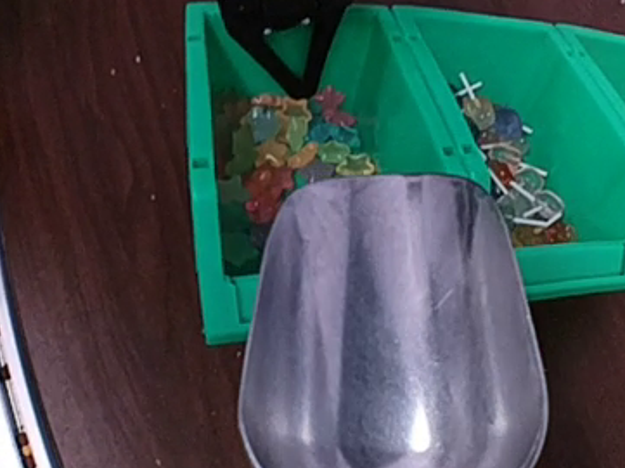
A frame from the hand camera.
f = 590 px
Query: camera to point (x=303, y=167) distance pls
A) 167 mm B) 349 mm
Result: B
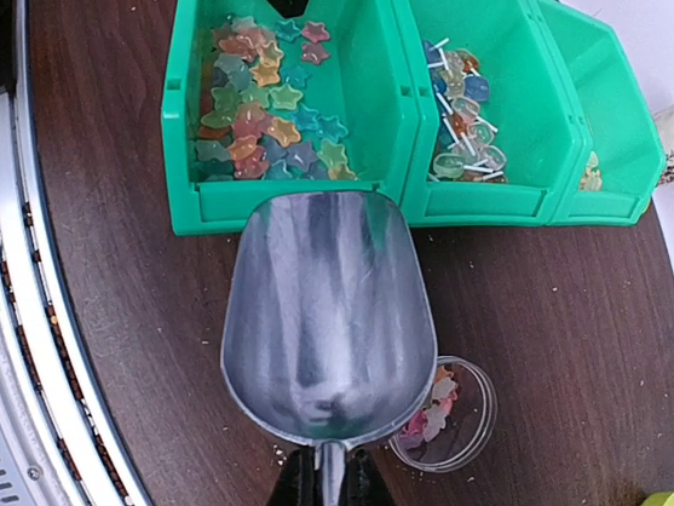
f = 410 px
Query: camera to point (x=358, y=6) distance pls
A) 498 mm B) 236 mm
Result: B
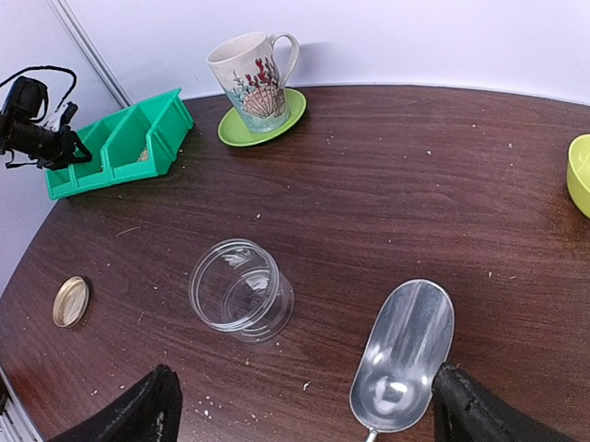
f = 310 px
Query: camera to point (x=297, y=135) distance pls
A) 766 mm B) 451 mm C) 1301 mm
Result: B
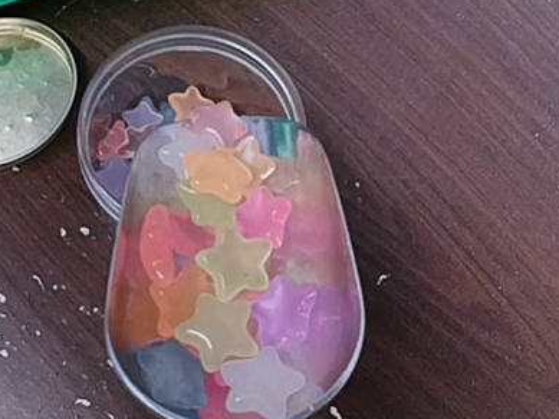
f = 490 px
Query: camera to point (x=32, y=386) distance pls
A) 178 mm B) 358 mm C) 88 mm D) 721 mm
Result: A
